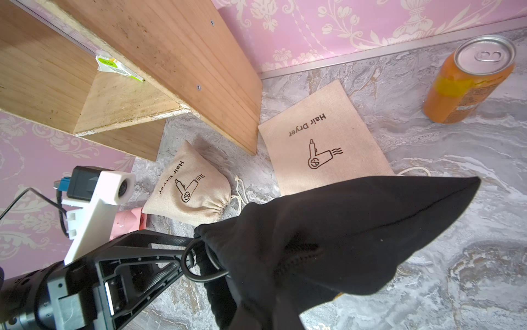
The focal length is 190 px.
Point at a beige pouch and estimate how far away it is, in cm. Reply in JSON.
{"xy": [322, 148], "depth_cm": 39.6}
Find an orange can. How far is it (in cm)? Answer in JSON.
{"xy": [476, 68], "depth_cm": 22.6}
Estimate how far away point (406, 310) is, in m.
0.28
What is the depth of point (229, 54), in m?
0.38
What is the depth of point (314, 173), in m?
0.39
